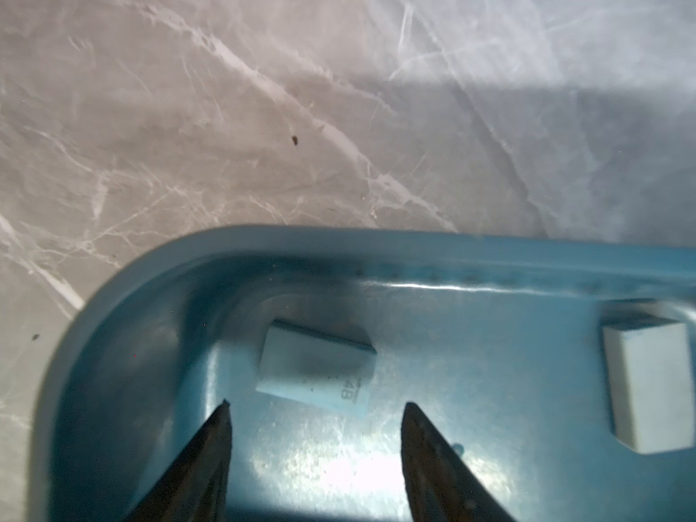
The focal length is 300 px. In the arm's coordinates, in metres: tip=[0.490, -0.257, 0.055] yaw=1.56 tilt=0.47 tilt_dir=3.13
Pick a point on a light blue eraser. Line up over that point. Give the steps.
Light blue eraser: at (315, 363)
Spot straight below the gripper: (318, 391)
Gap right in the image ≈ -0.002 m
Gap up in the image ≈ 0.011 m
Image right, in the arm's axes = (cos(yaw), sin(yaw)) = (cos(1.56), sin(1.56)) = (0.011, 1.000)
Image up, in the arm's axes = (-sin(yaw), cos(yaw)) = (-1.000, 0.011)
Move = gap right * image right + gap up * image up = -0.002 * (0.011, 1.000) + 0.011 * (-1.000, 0.011) = (-0.011, -0.002) m
New position = tip + move = (0.490, -0.257) + (-0.011, -0.002) = (0.479, -0.259) m
Distance to move = sqrt((-0.011)^2 + (-0.002)^2) = 0.011 m
Lined up before moving (within 0.02 m)? 0.011 < 0.02, so yes
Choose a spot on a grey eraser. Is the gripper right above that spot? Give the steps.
Grey eraser: at (650, 386)
Spot straight below the gripper: (318, 391)
Gap right in the image ≈ 0.125 m
Gap up in the image ≈ 0.002 m
Image right, in the arm's axes = (cos(yaw), sin(yaw)) = (cos(1.56), sin(1.56)) = (0.011, 1.000)
Image up, in the arm's axes = (-sin(yaw), cos(yaw)) = (-1.000, 0.011)
Move = gap right * image right + gap up * image up = 0.125 * (0.011, 1.000) + 0.002 * (-1.000, 0.011) = (-0.001, 0.125) m
New position = tip + move = (0.490, -0.257) + (-0.001, 0.125) = (0.489, -0.132) m
Distance to move = sqrt((-0.001)^2 + 0.125^2) = 0.125 m
Lined up (within 0.02 m)? 0.125 >= 0.02, so no
